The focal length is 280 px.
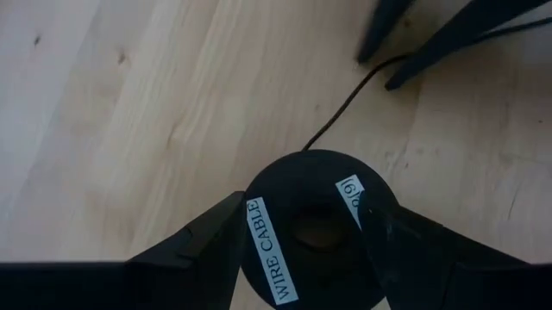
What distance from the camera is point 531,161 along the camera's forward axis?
12.9 cm

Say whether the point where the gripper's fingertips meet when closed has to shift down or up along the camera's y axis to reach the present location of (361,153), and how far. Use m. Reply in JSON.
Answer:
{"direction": "up", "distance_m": 0.021}

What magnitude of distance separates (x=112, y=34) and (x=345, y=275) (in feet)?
0.64

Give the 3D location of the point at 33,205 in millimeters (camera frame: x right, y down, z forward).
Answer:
(-149, 29, 168)

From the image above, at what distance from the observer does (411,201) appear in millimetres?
134

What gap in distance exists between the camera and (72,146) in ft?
0.56

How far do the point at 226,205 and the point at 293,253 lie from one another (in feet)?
0.11

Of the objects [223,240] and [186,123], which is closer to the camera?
[223,240]

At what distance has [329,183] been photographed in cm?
10.7

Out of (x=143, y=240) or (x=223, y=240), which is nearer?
(x=223, y=240)

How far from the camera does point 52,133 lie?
0.571 feet

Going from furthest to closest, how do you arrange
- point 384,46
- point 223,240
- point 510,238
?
point 384,46 → point 510,238 → point 223,240

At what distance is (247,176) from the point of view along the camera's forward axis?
149 millimetres

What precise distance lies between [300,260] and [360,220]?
27 mm

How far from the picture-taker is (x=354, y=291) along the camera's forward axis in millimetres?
101

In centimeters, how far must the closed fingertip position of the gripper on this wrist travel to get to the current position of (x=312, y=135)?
4.9

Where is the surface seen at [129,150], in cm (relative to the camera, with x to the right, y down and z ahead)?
(-8.7, -0.4, 16.3)

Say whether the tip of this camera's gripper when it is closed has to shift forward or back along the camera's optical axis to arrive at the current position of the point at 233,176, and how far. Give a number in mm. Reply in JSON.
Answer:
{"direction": "forward", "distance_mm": 41}

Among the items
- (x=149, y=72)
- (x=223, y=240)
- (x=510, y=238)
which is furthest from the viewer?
(x=149, y=72)

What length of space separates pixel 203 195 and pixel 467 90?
14.6cm

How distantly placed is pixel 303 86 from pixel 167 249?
114mm

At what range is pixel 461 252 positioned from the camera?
0.201 ft

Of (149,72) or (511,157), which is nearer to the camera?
(511,157)

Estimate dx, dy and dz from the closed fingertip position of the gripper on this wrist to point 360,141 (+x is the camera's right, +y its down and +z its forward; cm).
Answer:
(3.2, -2.7, 3.3)

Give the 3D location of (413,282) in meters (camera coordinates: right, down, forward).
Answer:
(0.035, 0.032, 0.071)

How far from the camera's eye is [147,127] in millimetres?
163

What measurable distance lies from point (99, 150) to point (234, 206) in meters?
0.12
